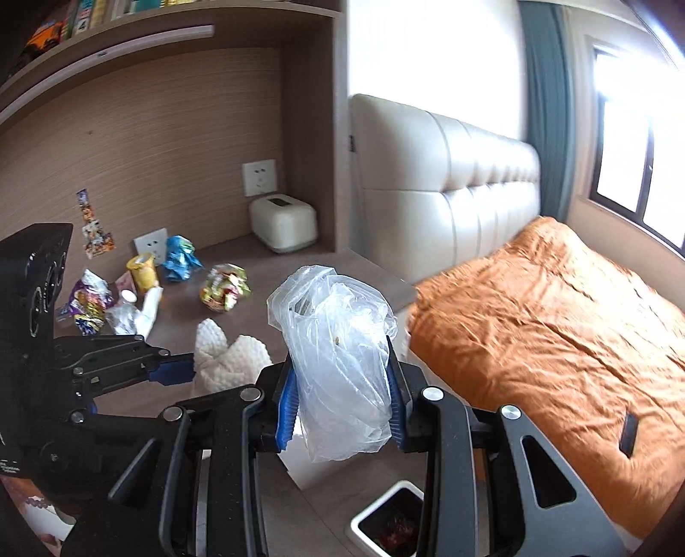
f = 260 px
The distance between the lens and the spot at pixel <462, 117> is 0.92 meters.
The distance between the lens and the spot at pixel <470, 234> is 0.88 meters.
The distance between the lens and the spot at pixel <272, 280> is 0.46 meters.
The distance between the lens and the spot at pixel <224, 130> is 0.49 meters.
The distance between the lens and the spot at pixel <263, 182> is 0.61 meters.
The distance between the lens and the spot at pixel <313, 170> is 0.52 meters.
